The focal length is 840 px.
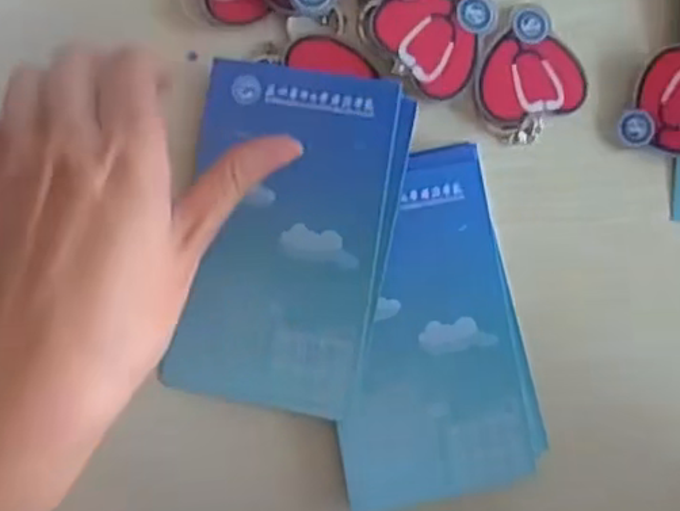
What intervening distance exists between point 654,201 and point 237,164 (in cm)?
19.8

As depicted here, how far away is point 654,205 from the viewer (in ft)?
1.25

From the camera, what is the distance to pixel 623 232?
15.15 inches

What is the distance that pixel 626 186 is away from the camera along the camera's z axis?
38.0 cm

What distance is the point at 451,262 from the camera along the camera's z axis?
1.181 ft

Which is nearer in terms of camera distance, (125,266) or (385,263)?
(125,266)

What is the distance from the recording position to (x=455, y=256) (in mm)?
360

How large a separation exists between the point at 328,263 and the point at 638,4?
192 mm

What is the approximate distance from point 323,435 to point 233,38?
0.572 ft

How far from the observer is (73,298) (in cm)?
27.1

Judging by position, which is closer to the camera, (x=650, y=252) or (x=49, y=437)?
(x=49, y=437)

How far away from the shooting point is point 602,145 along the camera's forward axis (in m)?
0.38

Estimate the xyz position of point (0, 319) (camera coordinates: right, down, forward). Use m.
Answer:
(-0.102, 0.018, 0.271)

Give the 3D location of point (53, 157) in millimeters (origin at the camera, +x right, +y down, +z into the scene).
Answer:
(-92, -33, 282)

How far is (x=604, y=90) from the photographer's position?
1.230 ft

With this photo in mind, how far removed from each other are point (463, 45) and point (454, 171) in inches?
2.25

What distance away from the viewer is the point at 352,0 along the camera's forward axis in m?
0.37

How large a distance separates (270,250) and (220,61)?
0.271 ft

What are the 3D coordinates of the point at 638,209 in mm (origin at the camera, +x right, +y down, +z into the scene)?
(139, -22, 382)

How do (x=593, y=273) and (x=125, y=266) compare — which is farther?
(x=593, y=273)

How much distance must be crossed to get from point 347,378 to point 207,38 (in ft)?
0.51
